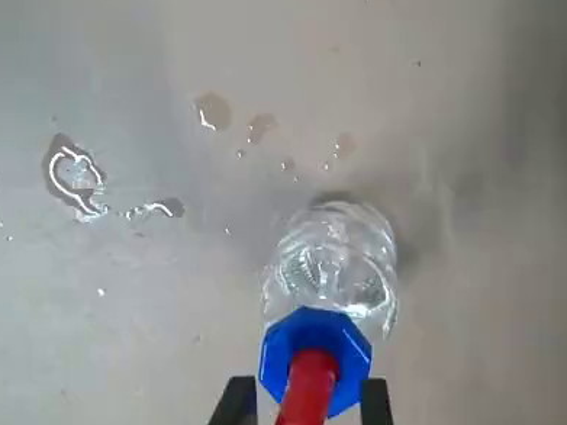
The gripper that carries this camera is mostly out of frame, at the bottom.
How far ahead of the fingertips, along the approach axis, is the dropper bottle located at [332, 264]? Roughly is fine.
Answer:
about 6 cm
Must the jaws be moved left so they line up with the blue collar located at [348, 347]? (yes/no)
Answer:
no
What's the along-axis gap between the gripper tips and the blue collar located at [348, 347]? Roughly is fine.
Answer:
about 2 cm
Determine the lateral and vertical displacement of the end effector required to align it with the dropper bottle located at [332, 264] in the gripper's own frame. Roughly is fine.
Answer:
1 cm right, then 3 cm up
